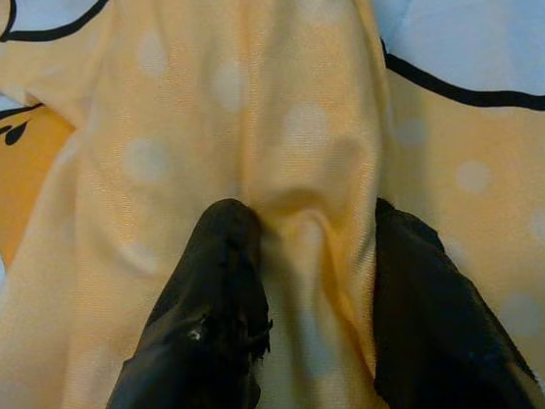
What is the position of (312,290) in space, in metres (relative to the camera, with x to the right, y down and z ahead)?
(0.009, 0.019, 0.089)

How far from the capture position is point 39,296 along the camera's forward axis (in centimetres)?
10.3

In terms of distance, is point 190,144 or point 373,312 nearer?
point 373,312

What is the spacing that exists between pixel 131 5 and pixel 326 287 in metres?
0.093

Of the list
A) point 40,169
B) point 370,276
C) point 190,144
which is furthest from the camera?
point 40,169

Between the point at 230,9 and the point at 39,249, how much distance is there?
0.080m

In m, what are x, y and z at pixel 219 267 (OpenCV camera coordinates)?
(-0.009, 0.011, 0.072)

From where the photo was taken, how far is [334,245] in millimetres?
90

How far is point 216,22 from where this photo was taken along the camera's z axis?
98mm

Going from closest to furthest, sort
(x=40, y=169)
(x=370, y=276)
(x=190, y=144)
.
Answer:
1. (x=370, y=276)
2. (x=190, y=144)
3. (x=40, y=169)

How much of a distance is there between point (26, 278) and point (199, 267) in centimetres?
6.1

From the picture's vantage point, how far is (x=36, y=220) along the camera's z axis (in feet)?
0.369

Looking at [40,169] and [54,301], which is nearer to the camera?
[54,301]

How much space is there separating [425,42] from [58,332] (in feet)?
0.455

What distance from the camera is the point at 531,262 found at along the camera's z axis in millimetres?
101

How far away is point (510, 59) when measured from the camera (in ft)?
0.405

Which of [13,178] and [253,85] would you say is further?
[13,178]

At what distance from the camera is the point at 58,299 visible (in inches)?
4.03

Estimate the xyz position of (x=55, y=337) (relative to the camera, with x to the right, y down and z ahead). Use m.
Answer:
(-0.052, 0.032, 0.098)

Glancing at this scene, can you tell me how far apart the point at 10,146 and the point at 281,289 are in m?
0.128

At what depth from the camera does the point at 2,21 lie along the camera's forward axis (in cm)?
18.0

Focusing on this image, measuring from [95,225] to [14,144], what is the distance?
8.3cm

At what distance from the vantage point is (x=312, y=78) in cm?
9.0
